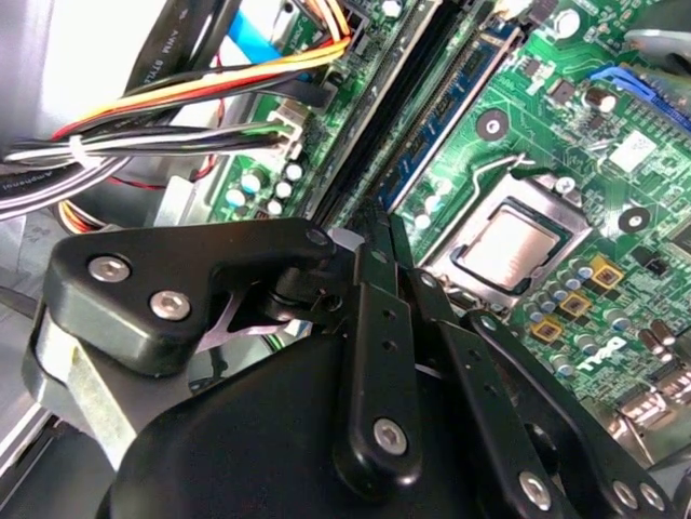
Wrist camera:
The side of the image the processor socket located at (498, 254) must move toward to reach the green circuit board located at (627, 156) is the right.
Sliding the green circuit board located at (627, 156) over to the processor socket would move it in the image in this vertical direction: down.
